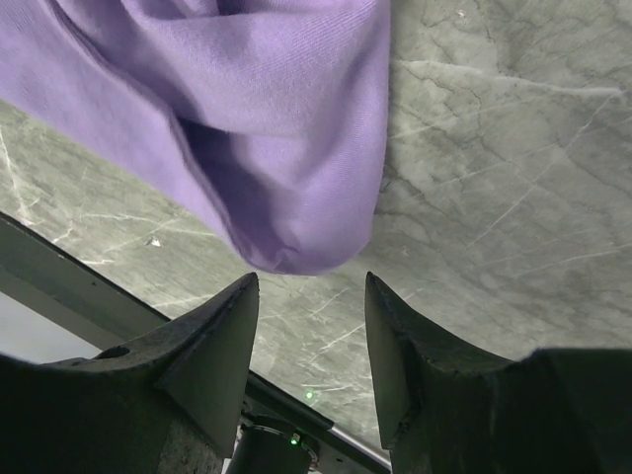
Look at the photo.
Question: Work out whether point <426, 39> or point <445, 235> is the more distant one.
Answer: point <445, 235>

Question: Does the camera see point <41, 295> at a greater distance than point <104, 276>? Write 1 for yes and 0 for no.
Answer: 1

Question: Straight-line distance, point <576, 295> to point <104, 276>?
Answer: 26.9 cm

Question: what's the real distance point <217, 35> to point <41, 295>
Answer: 30.4 cm

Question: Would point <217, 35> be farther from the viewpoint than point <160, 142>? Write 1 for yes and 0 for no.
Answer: 0

